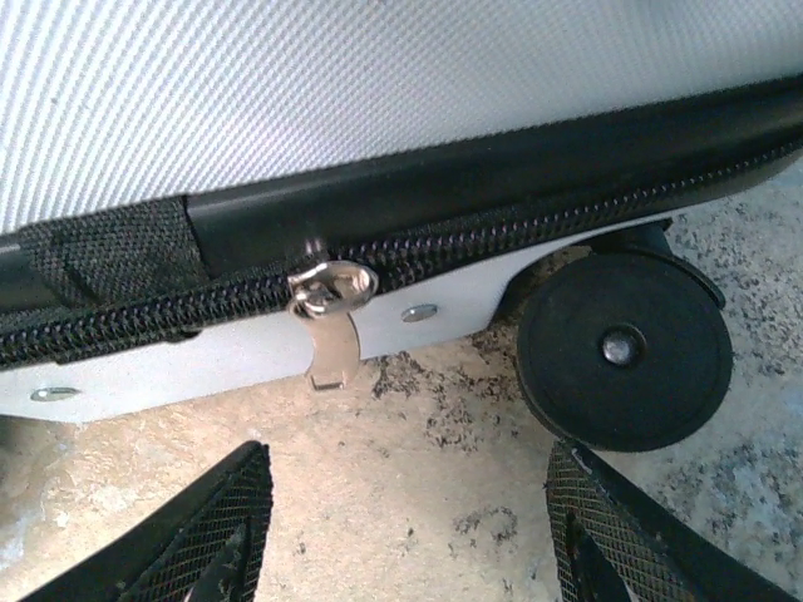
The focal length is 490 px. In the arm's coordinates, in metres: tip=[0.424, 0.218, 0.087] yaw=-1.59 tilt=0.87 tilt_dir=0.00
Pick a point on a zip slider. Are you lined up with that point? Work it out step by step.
Zip slider: at (330, 291)
Going straight down, the gripper lands at: (415, 480)
Offset right in the picture ≈ -0.011 m
Offset up in the picture ≈ 0.025 m
Picture right, in the arm's axes = (cos(yaw), sin(yaw)) = (cos(-1.59), sin(-1.59)) = (-0.019, -1.000)
Picture up, in the arm's axes = (-sin(yaw), cos(yaw)) = (1.000, -0.019)
Move = offset right × picture right + offset up × picture up = -0.011 × (-0.019, -1.000) + 0.025 × (1.000, -0.019) = (0.025, 0.011) m
Target = tip + move = (0.424, 0.218) + (0.025, 0.011) = (0.449, 0.229) m
Length of the move = √(0.025² + 0.011²) = 0.027 m
Lined up (within 0.02 m)? 0.027 ≥ 0.02, so no
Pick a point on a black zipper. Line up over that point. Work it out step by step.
Black zipper: at (408, 257)
Going straight down, the gripper lands at: (415, 480)
Offset right in the picture ≈ 0.001 m
Offset up in the picture ≈ 0.031 m
Picture right, in the arm's axes = (cos(yaw), sin(yaw)) = (cos(-1.59), sin(-1.59)) = (-0.019, -1.000)
Picture up, in the arm's axes = (-sin(yaw), cos(yaw)) = (1.000, -0.019)
Move = offset right × picture right + offset up × picture up = 0.001 × (-0.019, -1.000) + 0.031 × (1.000, -0.019) = (0.031, -0.002) m
Target = tip + move = (0.424, 0.218) + (0.031, -0.002) = (0.455, 0.216) m
Length of the move = √(0.031² + (-0.002)²) = 0.031 m
Already lined up (within 0.02 m)? 0.031 ≥ 0.02, so no
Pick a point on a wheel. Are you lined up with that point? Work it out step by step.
Wheel: at (625, 363)
Going straight down, the gripper lands at: (415, 480)
Offset right in the picture ≈ 0.060 m
Offset up in the picture ≈ 0.029 m
Picture right, in the arm's axes = (cos(yaw), sin(yaw)) = (cos(-1.59), sin(-1.59)) = (-0.019, -1.000)
Picture up, in the arm's axes = (-sin(yaw), cos(yaw)) = (1.000, -0.019)
Move = offset right × picture right + offset up × picture up = 0.060 × (-0.019, -1.000) + 0.029 × (1.000, -0.019) = (0.028, -0.061) m
Target = tip + move = (0.424, 0.218) + (0.028, -0.061) = (0.452, 0.157) m
Length of the move = √(0.028² + (-0.061)²) = 0.067 m
Lined up (within 0.02 m)? 0.067 ≥ 0.02, so no
